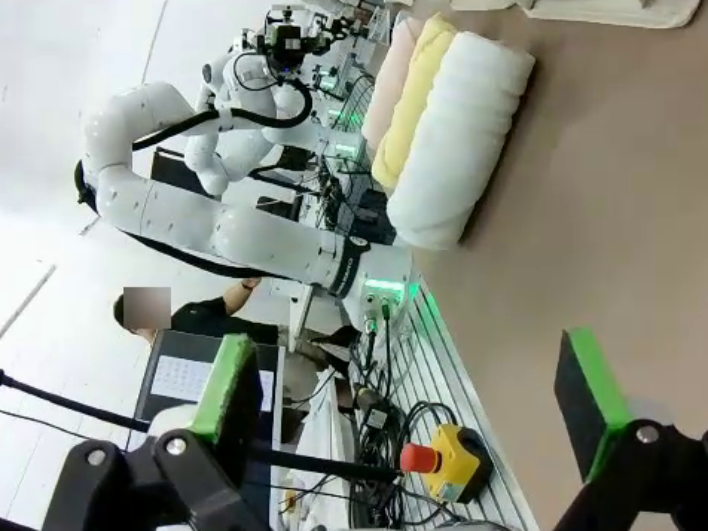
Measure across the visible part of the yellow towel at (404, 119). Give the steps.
Real size ≈ 21.4 cm
Opposite edges: (380, 181), (443, 19)
Size in the image = √((443 − 380)² + (181 − 19)²) = 174 px
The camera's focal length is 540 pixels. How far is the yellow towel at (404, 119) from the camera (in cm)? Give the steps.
Depth = focal length × real size / size in the image = 540 × 21.4 / 174 = 66.4 cm
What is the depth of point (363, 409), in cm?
99.5
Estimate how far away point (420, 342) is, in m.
0.93
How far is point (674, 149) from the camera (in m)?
0.30
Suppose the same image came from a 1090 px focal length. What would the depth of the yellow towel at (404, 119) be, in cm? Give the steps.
Depth = focal length × real size / size in the image = 1090 × 21.4 / 174 = 134.1 cm
